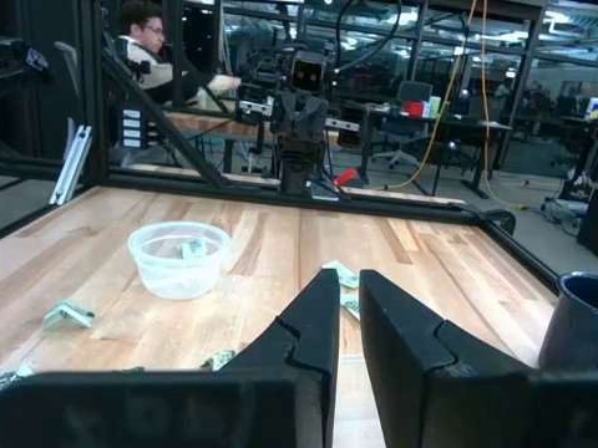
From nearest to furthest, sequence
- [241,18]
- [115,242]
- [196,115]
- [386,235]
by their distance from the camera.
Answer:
1. [115,242]
2. [386,235]
3. [196,115]
4. [241,18]

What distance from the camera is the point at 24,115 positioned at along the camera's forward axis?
336.9cm

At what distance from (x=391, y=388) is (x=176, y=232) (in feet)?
1.504

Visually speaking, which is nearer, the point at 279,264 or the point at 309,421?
the point at 309,421

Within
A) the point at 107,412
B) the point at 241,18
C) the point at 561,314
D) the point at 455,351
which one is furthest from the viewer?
the point at 241,18

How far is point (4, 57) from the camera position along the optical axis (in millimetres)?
765

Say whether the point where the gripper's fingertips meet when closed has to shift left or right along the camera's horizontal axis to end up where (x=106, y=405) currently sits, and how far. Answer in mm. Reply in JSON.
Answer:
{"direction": "left", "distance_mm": 32}

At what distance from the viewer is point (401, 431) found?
0.074 metres

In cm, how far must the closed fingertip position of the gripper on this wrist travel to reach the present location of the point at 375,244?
53.2

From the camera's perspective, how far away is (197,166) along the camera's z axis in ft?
2.517

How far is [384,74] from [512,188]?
1844mm

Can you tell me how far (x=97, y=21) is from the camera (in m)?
0.672

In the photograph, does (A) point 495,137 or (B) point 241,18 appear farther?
(A) point 495,137

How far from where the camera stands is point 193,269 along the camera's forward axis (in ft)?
1.386

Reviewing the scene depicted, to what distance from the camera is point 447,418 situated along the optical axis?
2.18 inches

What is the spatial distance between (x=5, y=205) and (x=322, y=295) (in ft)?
2.302

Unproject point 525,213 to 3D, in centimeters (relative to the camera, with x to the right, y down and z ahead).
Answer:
(213.3, -10.1, 371.0)

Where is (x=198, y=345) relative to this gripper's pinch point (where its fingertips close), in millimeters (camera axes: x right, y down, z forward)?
(-105, 90, 258)

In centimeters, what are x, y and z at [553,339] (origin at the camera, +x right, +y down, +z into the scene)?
(23.7, 10.7, 36.4)

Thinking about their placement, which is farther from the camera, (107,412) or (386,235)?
(386,235)

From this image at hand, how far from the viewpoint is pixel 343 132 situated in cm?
60.0

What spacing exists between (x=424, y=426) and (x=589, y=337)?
35.0cm

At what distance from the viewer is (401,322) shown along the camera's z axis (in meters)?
0.075

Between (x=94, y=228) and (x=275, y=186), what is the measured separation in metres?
0.338

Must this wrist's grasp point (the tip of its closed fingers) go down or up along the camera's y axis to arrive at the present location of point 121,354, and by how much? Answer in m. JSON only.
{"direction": "down", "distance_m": 0.091}

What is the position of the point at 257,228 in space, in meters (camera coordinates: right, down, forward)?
(-0.064, 0.007, 0.642)

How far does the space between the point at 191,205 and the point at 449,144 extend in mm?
3347
